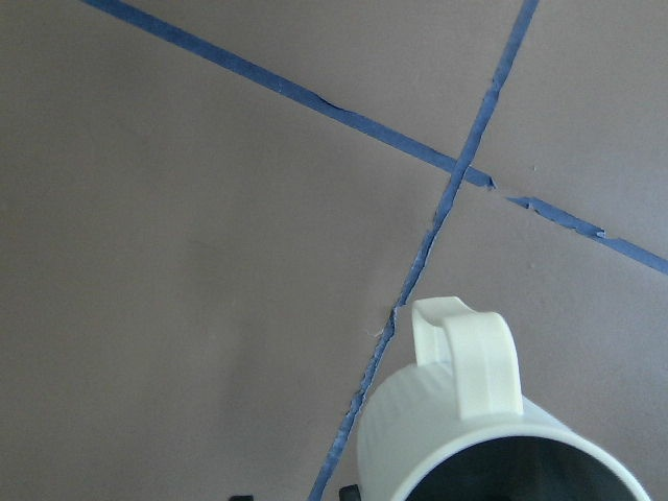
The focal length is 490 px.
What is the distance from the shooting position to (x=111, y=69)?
295 millimetres

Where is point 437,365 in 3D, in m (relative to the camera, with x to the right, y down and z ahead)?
(0.049, 0.053, 0.230)

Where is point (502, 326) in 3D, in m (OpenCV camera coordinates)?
(0.065, 0.028, 0.187)

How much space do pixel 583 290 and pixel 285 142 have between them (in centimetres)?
24.8

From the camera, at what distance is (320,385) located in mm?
344

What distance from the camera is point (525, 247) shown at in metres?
0.35

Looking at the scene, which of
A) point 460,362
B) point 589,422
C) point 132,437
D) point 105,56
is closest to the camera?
point 460,362

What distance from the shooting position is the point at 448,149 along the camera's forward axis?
0.34 m

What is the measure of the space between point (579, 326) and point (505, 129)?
0.526 feet

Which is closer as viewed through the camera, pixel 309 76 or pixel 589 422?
pixel 309 76

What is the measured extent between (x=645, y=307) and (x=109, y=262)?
1.295 feet

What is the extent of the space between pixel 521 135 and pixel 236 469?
0.31 metres

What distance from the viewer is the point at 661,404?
39.3 centimetres

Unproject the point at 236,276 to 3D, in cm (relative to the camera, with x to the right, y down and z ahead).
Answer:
(-6.5, 1.5, 32.4)

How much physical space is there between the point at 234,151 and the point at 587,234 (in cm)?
26.2

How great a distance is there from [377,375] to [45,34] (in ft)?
1.00

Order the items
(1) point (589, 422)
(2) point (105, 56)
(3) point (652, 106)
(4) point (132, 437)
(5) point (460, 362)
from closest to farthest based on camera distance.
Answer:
(5) point (460, 362), (2) point (105, 56), (4) point (132, 437), (3) point (652, 106), (1) point (589, 422)

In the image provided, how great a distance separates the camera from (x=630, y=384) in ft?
1.27

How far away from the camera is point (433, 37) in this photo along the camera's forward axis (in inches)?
12.71

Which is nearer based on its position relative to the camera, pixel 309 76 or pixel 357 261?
pixel 309 76

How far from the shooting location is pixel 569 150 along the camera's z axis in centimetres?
35.0

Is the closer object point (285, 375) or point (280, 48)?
point (280, 48)

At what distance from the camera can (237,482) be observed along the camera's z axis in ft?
1.13
